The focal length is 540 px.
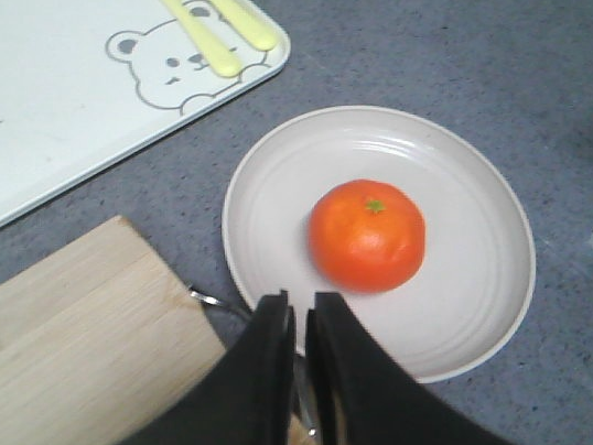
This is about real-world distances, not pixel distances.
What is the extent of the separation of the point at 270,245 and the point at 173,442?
291 mm

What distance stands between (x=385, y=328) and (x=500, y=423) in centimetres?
8.3

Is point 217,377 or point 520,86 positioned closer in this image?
point 217,377

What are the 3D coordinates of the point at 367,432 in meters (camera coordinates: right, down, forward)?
(0.009, 0.026, 0.068)

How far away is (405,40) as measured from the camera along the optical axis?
0.470 m

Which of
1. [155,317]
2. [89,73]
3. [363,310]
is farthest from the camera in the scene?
[89,73]

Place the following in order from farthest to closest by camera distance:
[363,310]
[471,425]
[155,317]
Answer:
[363,310], [155,317], [471,425]

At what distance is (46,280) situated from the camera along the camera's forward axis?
31.4 cm

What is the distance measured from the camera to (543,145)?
1.400ft

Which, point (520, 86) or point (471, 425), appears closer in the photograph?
point (471, 425)

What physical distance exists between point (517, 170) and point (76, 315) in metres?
0.324

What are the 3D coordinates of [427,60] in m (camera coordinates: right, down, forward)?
(0.112, -0.140, 0.461)

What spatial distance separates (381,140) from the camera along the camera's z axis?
40.1 centimetres

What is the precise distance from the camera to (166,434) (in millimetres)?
68

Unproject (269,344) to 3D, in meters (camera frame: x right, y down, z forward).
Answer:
(-0.005, 0.021, 0.096)

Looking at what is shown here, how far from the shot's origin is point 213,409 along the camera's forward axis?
0.243 ft

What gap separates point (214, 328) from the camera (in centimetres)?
32.7

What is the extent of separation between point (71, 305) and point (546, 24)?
0.467 metres

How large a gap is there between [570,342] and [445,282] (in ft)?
0.277

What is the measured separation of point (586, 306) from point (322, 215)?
7.55 inches

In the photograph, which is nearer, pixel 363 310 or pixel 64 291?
pixel 64 291

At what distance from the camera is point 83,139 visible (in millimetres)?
378

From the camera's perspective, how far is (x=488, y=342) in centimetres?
32.5
